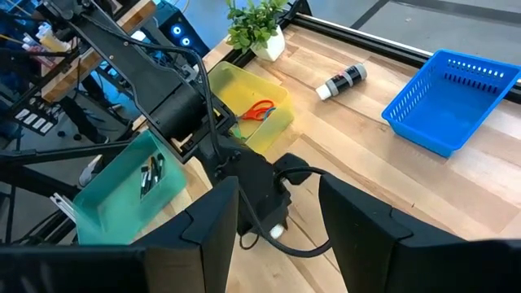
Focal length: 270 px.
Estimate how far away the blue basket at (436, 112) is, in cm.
38.9
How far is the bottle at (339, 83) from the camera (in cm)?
50.4
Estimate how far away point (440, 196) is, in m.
0.369
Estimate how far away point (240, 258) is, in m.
0.452
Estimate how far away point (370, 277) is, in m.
0.073
